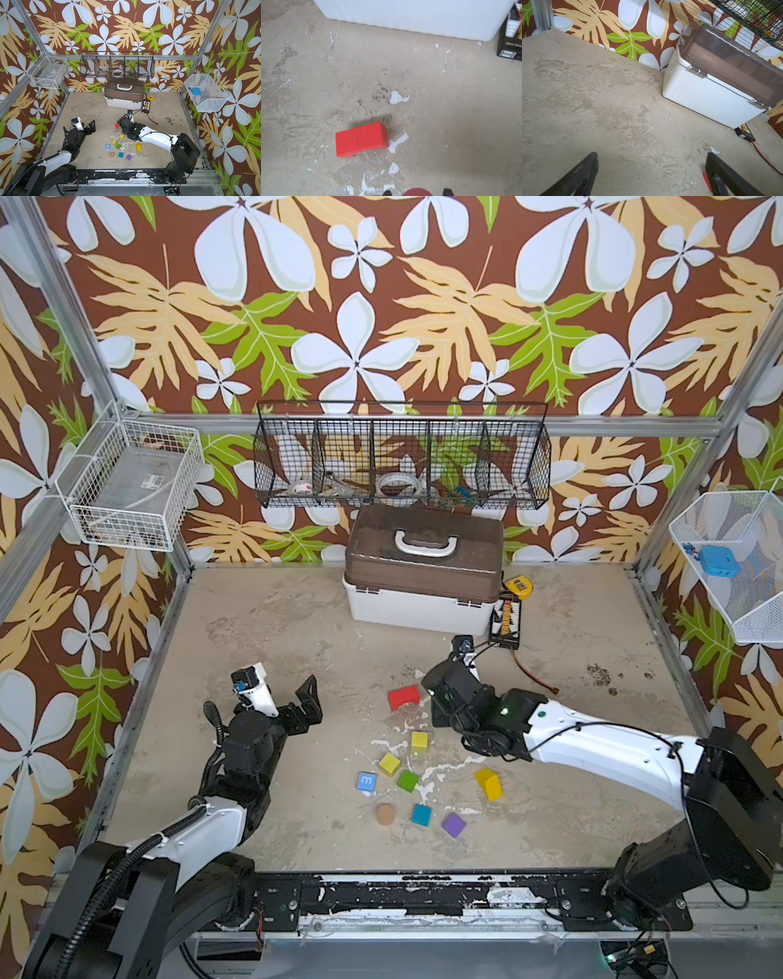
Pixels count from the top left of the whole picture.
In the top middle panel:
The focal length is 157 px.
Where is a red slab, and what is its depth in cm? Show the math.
Position in the image: (361, 138)
Edge pixels: (358, 127), (363, 151)
Size in the image = √((363 - 358)² + (151 - 127)²) = 25 px
True size ≈ 2.9 cm
Depth = focal length · true size / size in the image = 157 · 2.9 / 25 = 18.2 cm
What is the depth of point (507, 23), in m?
0.252
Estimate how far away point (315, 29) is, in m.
0.300
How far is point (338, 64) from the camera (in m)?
0.273
